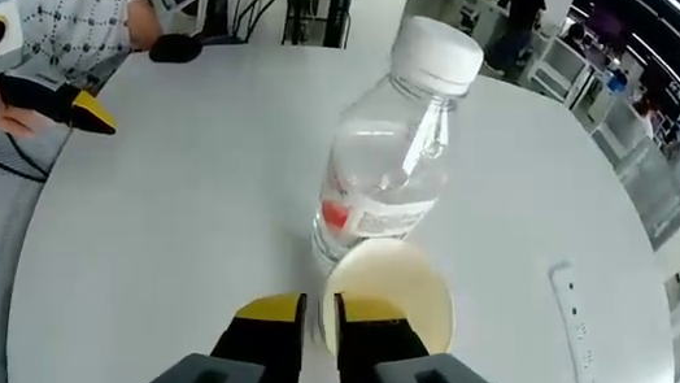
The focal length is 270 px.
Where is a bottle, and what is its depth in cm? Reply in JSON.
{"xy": [384, 181], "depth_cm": 10.7}
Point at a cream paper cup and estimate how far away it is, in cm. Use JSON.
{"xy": [389, 269], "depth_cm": 12.5}
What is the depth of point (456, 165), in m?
0.303
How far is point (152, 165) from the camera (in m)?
0.238
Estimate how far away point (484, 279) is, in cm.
20.7
